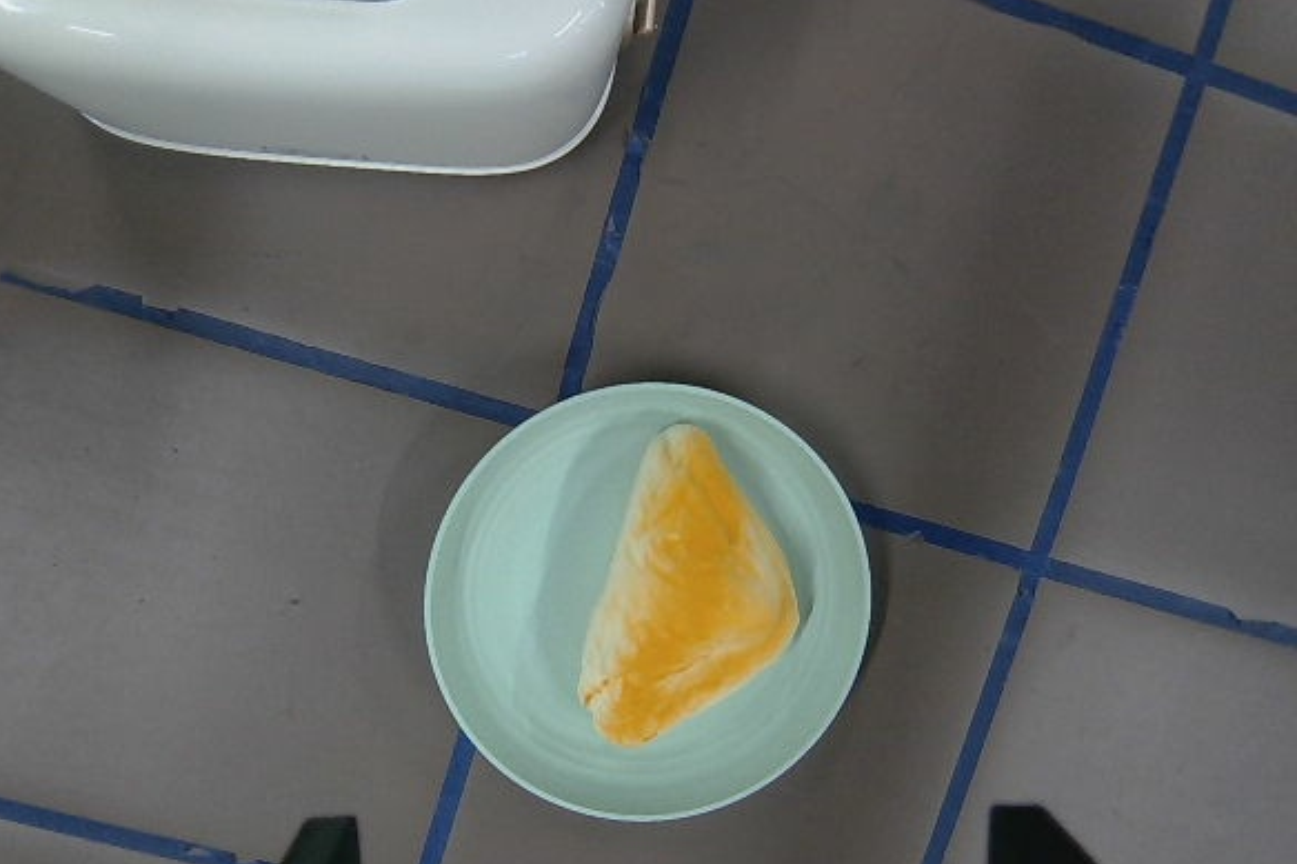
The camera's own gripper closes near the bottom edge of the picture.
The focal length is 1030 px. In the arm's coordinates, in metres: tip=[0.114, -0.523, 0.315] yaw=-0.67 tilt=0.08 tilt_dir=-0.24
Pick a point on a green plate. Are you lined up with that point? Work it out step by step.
Green plate: pixel (525, 543)
Going straight down, the gripper lands at: (573, 547)
Error right in the image: about -0.022 m
Error up in the image: about 0.003 m
Image right, in the arm's axes = (cos(yaw), sin(yaw)) = (cos(-0.67), sin(-0.67)) = (0.784, -0.621)
Image up, in the arm's axes = (-sin(yaw), cos(yaw)) = (0.621, 0.784)
Move = error right * image right + error up * image up = -0.022 * (0.784, -0.621) + 0.003 * (0.621, 0.784) = (-0.015, 0.016) m
Target = tip + move = (0.114, -0.523) + (-0.015, 0.016) = (0.099, -0.507) m
Distance to move = sqrt((-0.015)^2 + 0.016^2) = 0.022 m
Lined up (within 0.02 m)? 0.022 >= 0.02, so no
